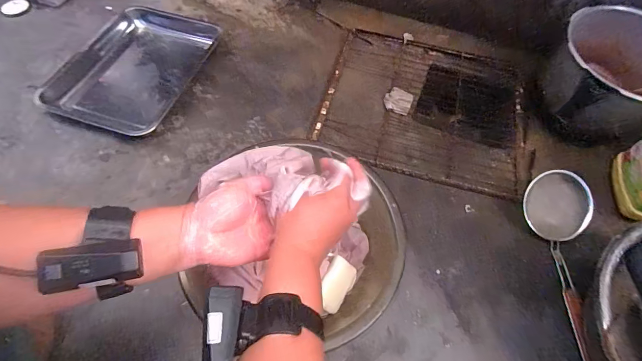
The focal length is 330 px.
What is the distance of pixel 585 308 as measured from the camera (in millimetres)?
577

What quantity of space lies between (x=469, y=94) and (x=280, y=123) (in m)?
0.481

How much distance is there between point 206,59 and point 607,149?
0.928 m

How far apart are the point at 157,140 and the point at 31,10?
573 mm

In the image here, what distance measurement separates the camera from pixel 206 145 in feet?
2.394

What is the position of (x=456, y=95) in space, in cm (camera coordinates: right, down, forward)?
(34.1, -21.5, 83.5)

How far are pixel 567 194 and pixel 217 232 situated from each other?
26.54 inches

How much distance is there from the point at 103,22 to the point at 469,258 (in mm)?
1051

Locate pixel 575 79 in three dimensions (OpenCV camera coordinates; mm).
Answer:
(510, -203, 662)

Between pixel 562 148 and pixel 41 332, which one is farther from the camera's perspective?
pixel 562 148

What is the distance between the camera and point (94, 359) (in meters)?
0.511

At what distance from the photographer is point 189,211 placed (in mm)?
342

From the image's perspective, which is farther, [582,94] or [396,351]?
[582,94]

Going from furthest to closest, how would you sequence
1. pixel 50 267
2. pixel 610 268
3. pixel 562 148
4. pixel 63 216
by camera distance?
1. pixel 562 148
2. pixel 610 268
3. pixel 63 216
4. pixel 50 267

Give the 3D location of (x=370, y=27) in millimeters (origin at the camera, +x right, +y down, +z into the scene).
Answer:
(144, -448, 968)

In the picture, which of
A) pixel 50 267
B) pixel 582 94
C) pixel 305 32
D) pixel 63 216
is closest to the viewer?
pixel 50 267

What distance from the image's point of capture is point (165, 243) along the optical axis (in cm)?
32.7

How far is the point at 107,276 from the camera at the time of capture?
26.3cm

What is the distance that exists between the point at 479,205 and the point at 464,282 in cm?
16.5

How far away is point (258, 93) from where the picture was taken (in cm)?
81.0

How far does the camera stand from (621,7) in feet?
2.256

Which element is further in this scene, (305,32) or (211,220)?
(305,32)

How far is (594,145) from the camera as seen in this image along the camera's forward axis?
0.695 metres
